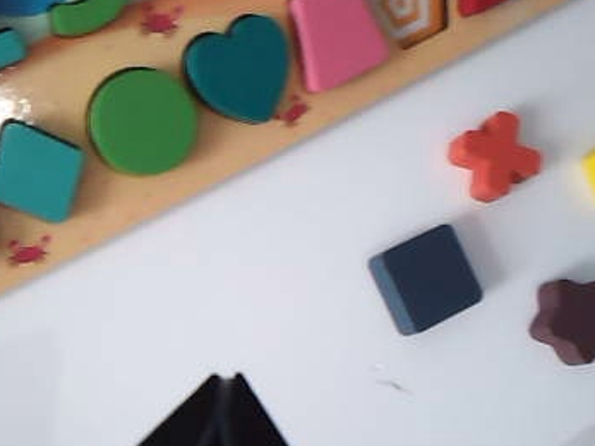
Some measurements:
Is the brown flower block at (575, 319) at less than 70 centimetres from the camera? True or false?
True
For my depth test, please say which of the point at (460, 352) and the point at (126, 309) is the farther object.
The point at (460, 352)
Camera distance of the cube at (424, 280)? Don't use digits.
Twenty-eight centimetres
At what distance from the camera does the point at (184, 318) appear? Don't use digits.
Twenty-six centimetres
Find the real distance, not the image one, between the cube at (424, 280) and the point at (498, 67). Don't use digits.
Ten centimetres
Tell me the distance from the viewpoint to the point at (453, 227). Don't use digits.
Thirty centimetres
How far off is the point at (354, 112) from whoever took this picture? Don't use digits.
Thirty centimetres
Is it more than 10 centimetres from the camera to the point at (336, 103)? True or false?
True
